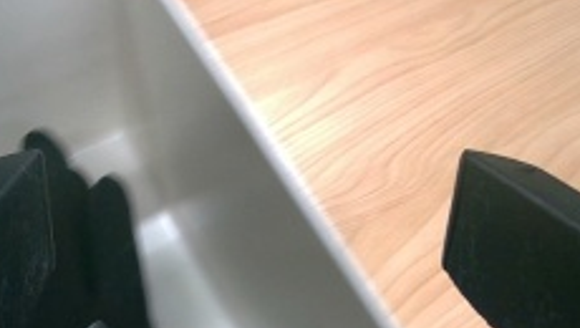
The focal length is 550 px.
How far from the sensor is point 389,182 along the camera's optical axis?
333mm

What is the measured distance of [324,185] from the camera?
1.057 feet

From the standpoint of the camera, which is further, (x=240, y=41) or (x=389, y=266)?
(x=240, y=41)

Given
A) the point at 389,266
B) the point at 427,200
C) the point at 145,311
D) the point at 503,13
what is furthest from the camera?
the point at 503,13

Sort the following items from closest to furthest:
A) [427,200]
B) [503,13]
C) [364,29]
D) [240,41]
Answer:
[427,200], [240,41], [364,29], [503,13]

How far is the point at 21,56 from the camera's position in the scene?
0.224 meters

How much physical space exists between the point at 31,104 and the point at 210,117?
0.107 metres

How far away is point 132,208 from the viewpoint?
0.283 m

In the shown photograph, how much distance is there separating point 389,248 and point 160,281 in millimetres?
128

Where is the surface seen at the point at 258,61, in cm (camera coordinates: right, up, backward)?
(-2.1, 6.5, -35.5)

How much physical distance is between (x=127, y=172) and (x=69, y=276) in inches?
2.62

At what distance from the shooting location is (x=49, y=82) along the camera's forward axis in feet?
0.805

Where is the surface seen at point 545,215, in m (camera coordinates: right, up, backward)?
(0.036, -0.008, -0.084)

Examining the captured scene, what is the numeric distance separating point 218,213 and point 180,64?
0.066 metres

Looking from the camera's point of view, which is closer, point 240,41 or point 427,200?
point 427,200

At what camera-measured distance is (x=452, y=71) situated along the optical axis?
387 mm

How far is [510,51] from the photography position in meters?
0.407

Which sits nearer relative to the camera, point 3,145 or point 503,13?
point 3,145

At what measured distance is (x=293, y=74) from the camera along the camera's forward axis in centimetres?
35.6

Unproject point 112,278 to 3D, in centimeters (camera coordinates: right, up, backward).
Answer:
(-8.6, -5.6, -25.4)

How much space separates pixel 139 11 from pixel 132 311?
0.137m

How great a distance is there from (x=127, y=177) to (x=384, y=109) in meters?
0.167

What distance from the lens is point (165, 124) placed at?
0.242 m
